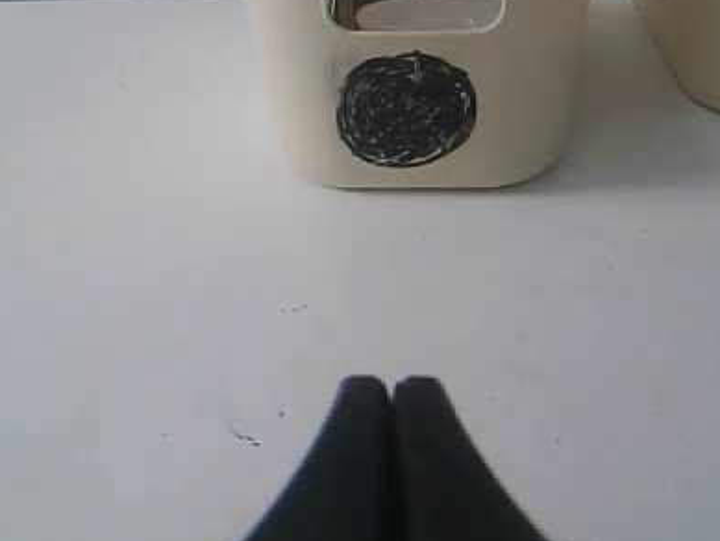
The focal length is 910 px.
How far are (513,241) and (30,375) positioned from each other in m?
0.22

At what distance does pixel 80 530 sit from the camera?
319 millimetres

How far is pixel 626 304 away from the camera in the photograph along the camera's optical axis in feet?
1.29

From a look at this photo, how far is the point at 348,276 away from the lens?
417mm

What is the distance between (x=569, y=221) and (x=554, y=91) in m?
0.06

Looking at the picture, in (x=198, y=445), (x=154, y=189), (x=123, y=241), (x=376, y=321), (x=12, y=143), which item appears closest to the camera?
(x=198, y=445)

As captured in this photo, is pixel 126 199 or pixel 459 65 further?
pixel 126 199

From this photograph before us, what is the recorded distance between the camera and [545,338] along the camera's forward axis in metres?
0.38

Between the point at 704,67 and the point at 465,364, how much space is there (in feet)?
0.81

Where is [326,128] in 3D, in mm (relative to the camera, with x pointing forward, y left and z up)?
(440, 16, 69)

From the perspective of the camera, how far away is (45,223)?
1.521 ft

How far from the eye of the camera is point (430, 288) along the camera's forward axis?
40.7 cm

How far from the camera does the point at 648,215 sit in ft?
1.45

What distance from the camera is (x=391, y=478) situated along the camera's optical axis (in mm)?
93

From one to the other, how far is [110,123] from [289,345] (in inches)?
9.14

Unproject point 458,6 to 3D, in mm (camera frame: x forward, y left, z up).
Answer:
(400, -44, 118)

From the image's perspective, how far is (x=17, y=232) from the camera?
0.46 meters

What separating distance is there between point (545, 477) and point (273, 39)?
227mm

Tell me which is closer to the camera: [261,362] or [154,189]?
[261,362]

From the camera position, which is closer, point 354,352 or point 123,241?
point 354,352

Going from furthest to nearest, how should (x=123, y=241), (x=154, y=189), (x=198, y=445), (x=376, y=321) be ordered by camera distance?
(x=154, y=189) > (x=123, y=241) > (x=376, y=321) > (x=198, y=445)

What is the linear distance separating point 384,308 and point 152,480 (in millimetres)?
121

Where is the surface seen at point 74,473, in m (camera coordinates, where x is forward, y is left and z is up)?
(0.338, 0.102, -0.072)
